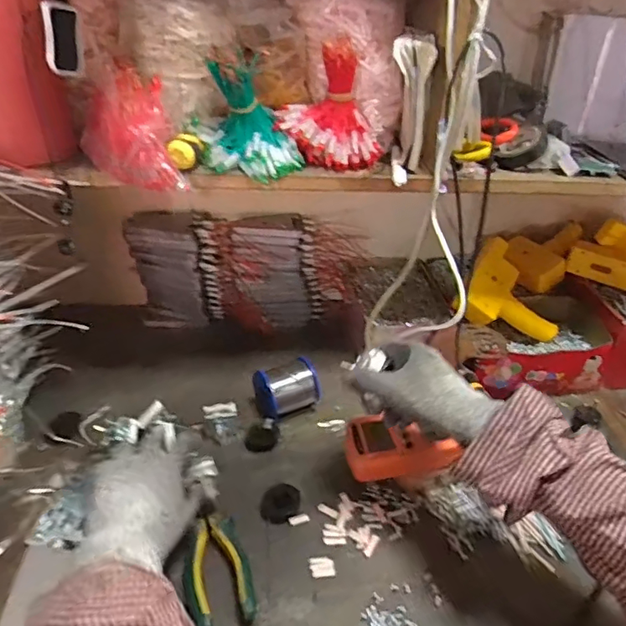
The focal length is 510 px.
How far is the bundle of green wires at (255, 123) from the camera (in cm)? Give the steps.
Edge pixels: (207, 59), (265, 184)
Physical size ≈ 13.8 cm
Size in pixels = sqrt((265 - 207)^2 + (184 - 59)^2) = 138 px
Distance = focal length * physical size / size in pixels = 510 * 13.8 / 138 = 51.0 cm
